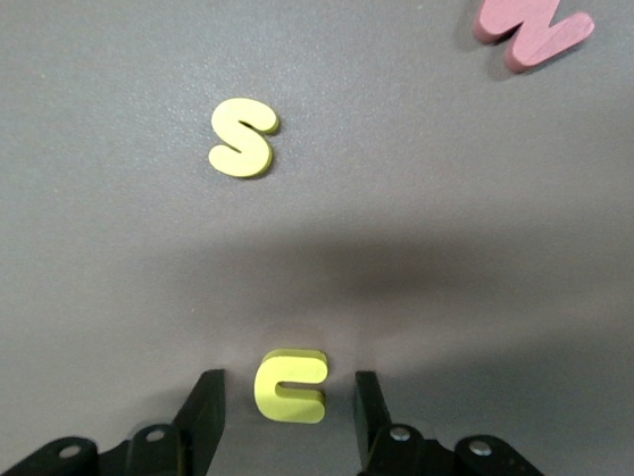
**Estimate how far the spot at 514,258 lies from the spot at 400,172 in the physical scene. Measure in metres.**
~0.048 metres

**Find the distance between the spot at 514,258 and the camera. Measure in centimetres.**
Estimated at 14.8 centimetres.

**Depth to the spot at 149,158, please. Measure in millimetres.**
146 millimetres, roughly.

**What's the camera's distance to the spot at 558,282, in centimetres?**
14.8 centimetres, roughly.

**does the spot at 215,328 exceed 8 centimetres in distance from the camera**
yes

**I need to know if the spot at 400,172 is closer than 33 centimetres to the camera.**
yes

